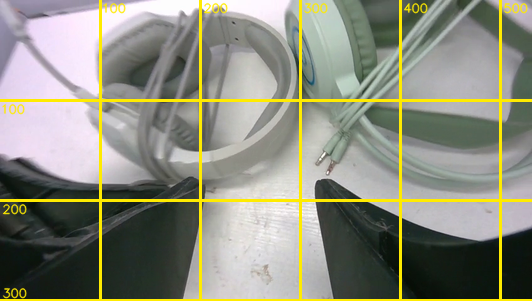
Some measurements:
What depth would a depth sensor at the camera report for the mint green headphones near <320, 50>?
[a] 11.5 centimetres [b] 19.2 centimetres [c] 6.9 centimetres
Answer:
b
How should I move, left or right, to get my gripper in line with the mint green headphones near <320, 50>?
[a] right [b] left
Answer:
a
